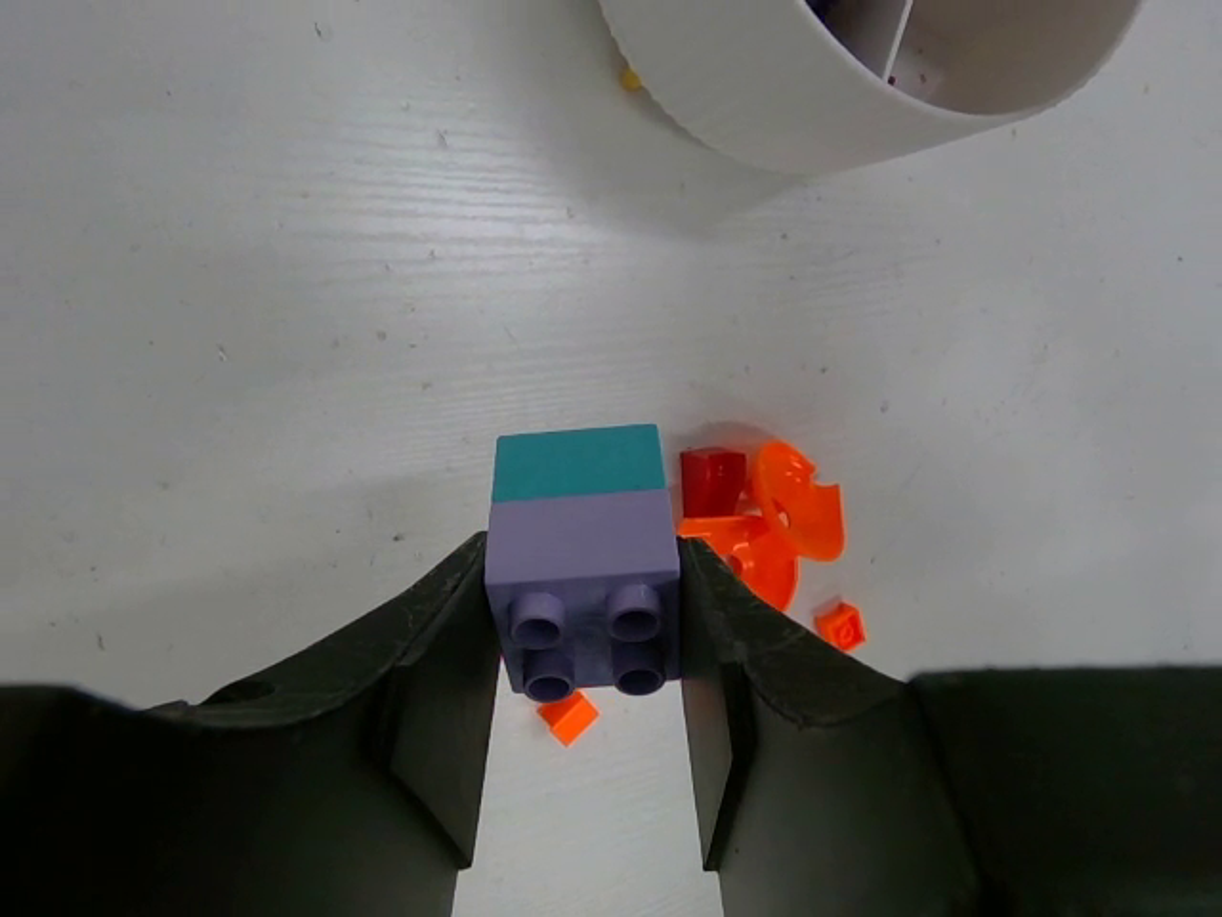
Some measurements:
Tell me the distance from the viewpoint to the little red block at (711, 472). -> 25.8 cm.
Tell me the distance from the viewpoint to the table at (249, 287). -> 20.9 cm.
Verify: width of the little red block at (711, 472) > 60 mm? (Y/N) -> N.
